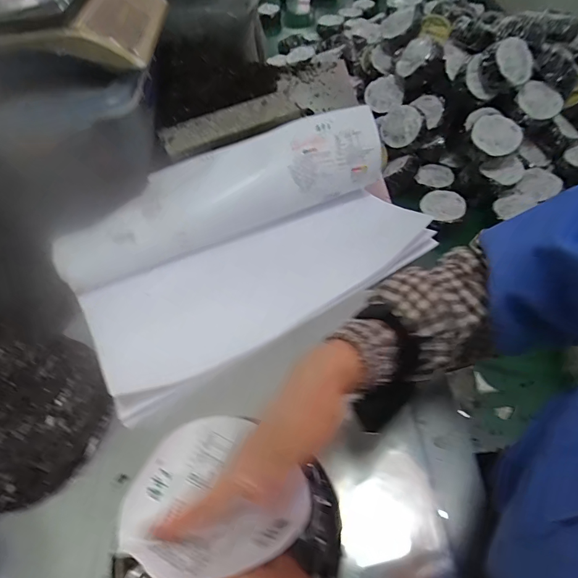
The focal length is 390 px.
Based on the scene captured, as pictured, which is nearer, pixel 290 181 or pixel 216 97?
pixel 290 181

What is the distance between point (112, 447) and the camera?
1.506ft

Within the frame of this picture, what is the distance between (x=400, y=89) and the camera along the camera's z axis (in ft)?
5.383

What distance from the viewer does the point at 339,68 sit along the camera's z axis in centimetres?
103.0

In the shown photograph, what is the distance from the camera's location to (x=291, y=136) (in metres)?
0.628

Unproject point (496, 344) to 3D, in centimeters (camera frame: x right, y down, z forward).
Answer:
(19.0, 5.0, 35.8)

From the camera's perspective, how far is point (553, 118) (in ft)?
4.658

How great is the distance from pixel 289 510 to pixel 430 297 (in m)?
0.210

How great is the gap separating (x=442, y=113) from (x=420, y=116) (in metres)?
0.091

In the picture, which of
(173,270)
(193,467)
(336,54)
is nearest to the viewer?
(193,467)

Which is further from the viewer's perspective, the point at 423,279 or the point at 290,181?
the point at 290,181

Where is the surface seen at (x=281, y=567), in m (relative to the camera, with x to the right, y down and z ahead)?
(-0.005, 0.195, 0.274)

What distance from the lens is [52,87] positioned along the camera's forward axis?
65.5 centimetres

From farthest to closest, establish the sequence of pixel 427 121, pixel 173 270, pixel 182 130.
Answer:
pixel 427 121 → pixel 182 130 → pixel 173 270

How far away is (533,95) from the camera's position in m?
1.384

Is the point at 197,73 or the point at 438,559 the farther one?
the point at 197,73

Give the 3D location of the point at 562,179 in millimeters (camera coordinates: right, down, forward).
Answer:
(1019, -409, 1461)

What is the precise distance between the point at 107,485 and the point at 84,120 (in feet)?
1.959

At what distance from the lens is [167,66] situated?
2.744ft

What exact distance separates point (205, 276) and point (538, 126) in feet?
4.726

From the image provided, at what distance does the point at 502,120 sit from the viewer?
1350mm

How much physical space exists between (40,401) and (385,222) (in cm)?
53.7

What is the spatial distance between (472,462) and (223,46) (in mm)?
1023
